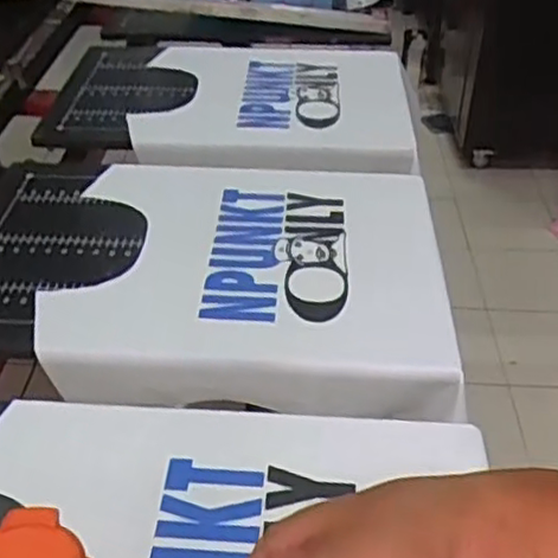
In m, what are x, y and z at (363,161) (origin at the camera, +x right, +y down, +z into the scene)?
(0.129, -0.181, 1.182)

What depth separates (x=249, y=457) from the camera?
677 mm

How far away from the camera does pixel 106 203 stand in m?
1.026

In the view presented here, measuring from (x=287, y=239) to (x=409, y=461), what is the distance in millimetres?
378

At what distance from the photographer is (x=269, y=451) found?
26.68 inches

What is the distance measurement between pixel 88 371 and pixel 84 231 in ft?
0.826

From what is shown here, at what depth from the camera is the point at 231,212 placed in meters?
1.035

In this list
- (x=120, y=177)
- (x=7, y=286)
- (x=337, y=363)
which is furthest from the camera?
(x=120, y=177)

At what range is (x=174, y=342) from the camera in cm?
80.8

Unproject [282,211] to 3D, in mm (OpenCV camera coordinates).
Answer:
(4, -92, 1034)

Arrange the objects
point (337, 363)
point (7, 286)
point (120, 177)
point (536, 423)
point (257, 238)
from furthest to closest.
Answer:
1. point (536, 423)
2. point (120, 177)
3. point (257, 238)
4. point (7, 286)
5. point (337, 363)

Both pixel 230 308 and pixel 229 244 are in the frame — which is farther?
pixel 229 244

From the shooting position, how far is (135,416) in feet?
2.325

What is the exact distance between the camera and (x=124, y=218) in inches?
39.62

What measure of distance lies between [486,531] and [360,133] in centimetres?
94.4

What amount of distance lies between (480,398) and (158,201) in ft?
4.231

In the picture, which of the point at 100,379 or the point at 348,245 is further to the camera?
the point at 348,245

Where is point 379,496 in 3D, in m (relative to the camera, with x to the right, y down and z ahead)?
(0.045, 0.098, 0.341)

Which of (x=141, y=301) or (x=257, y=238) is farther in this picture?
(x=257, y=238)

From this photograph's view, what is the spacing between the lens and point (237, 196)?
106.4 centimetres

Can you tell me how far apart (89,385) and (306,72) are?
2.804 ft

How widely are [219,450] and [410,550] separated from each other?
0.382 metres

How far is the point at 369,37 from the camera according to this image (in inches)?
63.59
